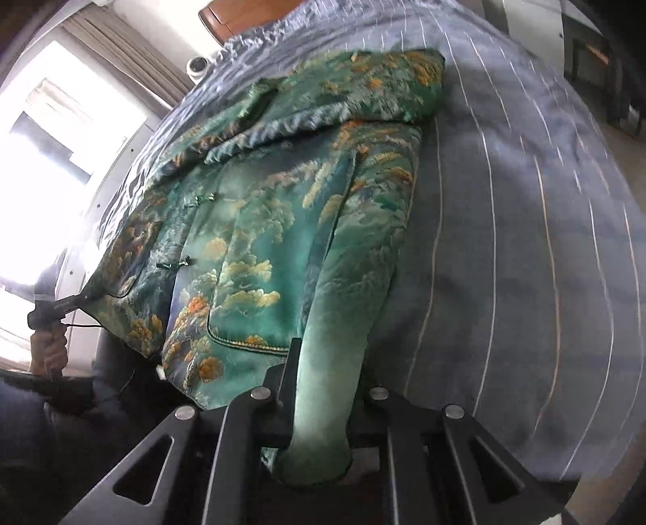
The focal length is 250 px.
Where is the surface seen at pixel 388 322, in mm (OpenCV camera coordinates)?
(50, 30, 168)

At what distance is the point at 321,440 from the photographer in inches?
2.65

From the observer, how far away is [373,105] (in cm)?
21.8

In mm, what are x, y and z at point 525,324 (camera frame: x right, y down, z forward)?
(161, 35, 139)

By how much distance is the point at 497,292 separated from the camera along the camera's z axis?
158mm

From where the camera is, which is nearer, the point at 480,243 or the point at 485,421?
the point at 485,421

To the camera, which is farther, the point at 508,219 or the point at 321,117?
the point at 321,117

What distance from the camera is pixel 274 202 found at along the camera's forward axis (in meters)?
0.222

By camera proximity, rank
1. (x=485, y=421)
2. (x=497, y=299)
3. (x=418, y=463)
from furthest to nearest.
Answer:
(x=497, y=299) > (x=485, y=421) > (x=418, y=463)

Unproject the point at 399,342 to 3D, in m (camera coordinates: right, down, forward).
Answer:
(0.059, 0.045, 0.168)

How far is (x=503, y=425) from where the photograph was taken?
0.119 m

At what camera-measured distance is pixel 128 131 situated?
177.3 cm

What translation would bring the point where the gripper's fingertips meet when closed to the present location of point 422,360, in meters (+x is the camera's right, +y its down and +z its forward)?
(0.075, 0.021, 0.031)

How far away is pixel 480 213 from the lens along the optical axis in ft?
0.594

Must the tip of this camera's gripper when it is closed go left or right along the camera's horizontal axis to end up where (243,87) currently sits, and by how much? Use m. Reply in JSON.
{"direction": "left", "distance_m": 0.217}

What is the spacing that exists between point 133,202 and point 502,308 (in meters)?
0.912

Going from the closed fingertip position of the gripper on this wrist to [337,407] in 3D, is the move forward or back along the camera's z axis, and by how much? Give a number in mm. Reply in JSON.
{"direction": "back", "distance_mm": 55}

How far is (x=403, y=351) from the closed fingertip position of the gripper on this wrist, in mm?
72

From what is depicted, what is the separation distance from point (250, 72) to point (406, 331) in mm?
926

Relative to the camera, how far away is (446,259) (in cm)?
17.7

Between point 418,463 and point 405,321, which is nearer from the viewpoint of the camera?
point 418,463

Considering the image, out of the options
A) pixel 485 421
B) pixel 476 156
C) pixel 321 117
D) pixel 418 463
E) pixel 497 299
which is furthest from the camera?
pixel 321 117

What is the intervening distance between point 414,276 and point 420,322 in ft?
0.113

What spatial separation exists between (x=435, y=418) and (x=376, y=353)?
0.340 feet

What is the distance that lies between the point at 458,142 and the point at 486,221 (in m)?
0.102

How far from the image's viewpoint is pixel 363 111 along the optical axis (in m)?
0.222

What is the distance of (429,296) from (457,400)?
0.080 meters
